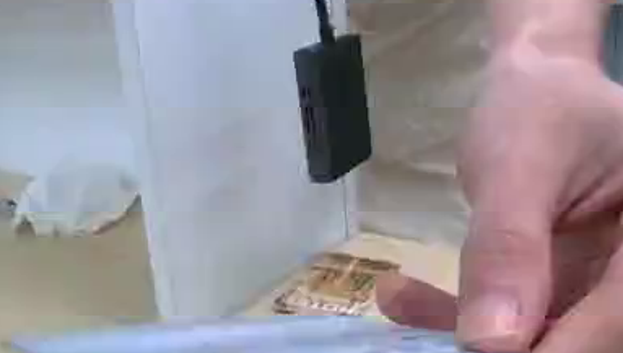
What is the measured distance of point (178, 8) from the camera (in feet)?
1.204

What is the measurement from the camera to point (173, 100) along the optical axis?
14.66 inches

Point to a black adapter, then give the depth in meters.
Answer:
(334,109), 0.350 meters

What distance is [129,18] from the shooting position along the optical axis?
34.5cm

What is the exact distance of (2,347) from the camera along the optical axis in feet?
1.382

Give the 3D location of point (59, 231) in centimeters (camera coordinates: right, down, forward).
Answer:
(-21.6, 4.7, 58.3)

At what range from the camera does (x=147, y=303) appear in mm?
461

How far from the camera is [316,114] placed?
0.343 m

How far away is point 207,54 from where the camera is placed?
1.279 ft

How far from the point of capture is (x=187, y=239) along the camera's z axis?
39.6 centimetres
